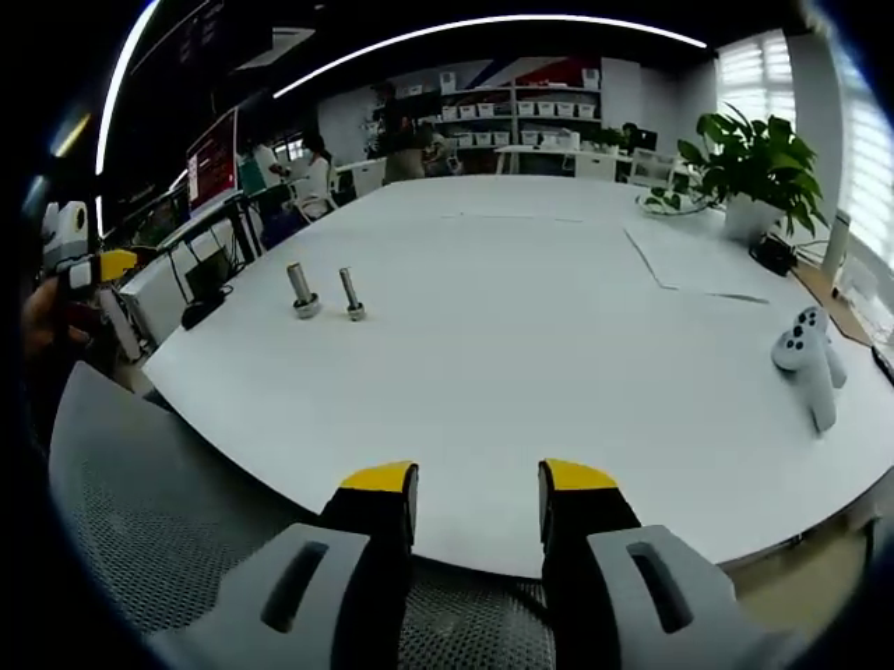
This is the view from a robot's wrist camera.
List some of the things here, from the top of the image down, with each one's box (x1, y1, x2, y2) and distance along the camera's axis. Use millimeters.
white storage bin: [440, 71, 457, 95]; 3965 mm
white storage bin: [536, 102, 556, 116]; 3762 mm
white storage bin: [474, 133, 493, 147]; 4426 mm
white chair: [629, 148, 676, 187]; 2199 mm
white chair: [574, 155, 616, 181]; 2474 mm
metal bolt: [339, 268, 365, 321]; 317 mm

